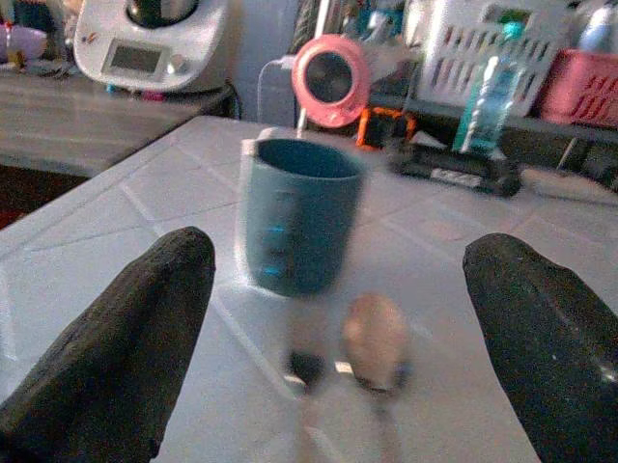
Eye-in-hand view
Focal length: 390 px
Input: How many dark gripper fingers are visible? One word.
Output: Two
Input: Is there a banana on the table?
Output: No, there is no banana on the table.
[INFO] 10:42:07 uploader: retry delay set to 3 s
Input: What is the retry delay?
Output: 3 s
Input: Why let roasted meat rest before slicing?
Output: Resting helps the meat keep its juices when it is cut.
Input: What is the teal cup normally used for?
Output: Holding drinks
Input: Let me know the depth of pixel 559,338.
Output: 6.6 centimeters
